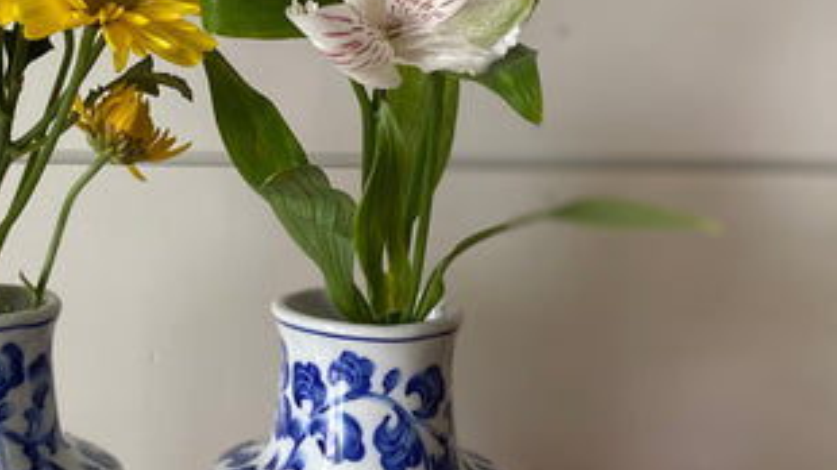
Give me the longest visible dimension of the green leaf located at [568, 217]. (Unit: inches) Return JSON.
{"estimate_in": 2.7}
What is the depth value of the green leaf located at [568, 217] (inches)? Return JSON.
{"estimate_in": 25.8}
